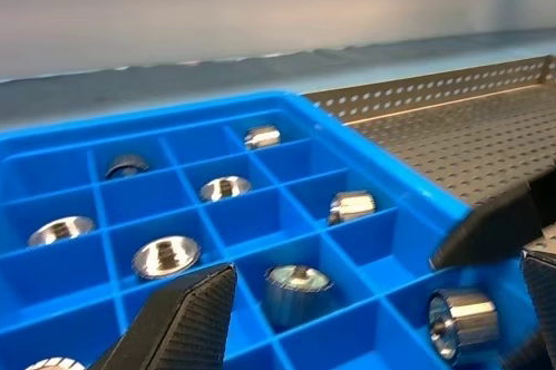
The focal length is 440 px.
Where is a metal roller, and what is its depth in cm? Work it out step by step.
Position in the image: (464, 328)
Opposite edges: (463, 291), (463, 363)
Span in pixels = 363 − 291 = 72 px
Physical span ≈ 3.1 cm
Distance from the camera = focal length × physical span ÷ span in pixels = 440 × 3.1 ÷ 72 = 18.9 cm
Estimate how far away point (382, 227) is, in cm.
25.6
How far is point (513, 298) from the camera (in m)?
0.184
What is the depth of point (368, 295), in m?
0.198
